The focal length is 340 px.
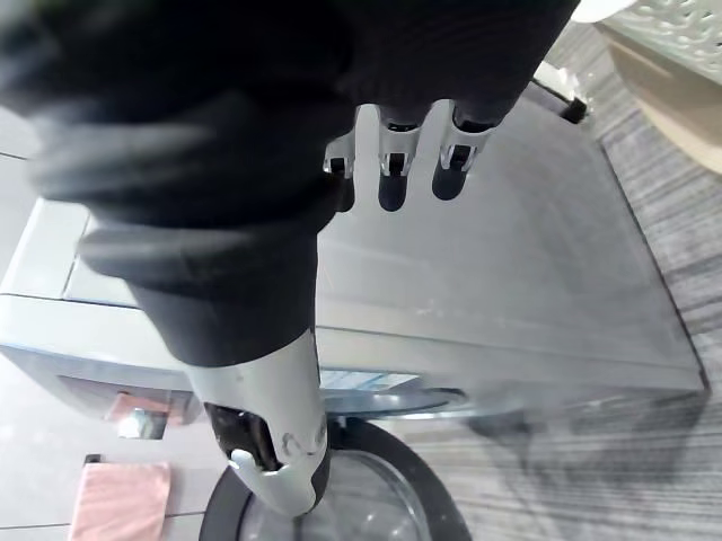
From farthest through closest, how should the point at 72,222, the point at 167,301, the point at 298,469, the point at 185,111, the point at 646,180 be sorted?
the point at 646,180 → the point at 72,222 → the point at 298,469 → the point at 167,301 → the point at 185,111

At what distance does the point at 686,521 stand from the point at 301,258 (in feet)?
2.433

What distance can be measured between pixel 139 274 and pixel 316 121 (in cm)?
4.4

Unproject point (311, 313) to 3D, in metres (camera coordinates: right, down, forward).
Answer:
(-0.012, 0.009, 0.103)

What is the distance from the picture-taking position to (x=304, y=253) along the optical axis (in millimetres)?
75

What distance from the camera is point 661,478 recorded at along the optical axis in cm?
52.5

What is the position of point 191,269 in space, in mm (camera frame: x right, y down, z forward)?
(-31, -3, 66)

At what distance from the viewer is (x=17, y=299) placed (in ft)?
0.751

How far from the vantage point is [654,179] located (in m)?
0.597

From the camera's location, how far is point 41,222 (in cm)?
25.5

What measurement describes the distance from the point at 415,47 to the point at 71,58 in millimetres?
54

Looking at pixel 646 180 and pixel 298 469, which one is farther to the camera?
pixel 646 180

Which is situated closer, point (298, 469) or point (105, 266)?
point (105, 266)

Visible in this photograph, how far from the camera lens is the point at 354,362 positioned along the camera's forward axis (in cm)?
31.2

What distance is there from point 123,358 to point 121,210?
0.221 metres

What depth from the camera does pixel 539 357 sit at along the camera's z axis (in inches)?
15.78

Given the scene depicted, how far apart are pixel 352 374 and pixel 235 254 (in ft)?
0.874

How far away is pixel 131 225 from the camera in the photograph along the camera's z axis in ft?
0.204

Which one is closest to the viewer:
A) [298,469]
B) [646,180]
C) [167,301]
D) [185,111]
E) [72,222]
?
[185,111]

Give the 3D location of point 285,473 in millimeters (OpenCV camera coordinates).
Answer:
(-28, 79, 143)

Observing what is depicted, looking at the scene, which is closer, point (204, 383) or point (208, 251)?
point (208, 251)

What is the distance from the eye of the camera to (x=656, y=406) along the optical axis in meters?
0.541

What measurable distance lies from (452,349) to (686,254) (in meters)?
0.479
